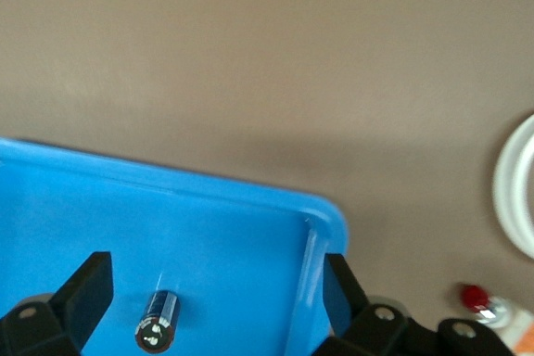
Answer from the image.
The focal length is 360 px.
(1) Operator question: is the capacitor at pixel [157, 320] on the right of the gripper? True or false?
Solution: False.
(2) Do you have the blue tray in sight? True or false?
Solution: True.
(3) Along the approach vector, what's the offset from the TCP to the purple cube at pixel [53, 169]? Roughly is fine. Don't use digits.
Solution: No purple cube visible.
